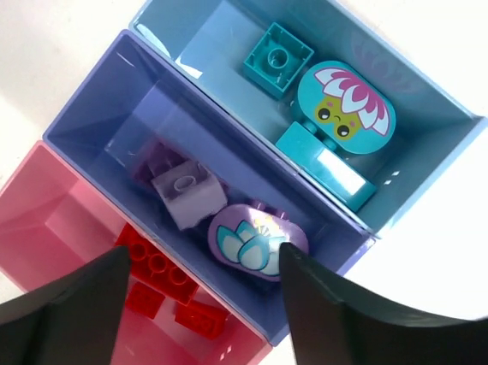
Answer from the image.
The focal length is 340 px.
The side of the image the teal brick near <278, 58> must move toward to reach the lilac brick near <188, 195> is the left.
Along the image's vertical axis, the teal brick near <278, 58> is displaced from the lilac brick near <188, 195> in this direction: up.
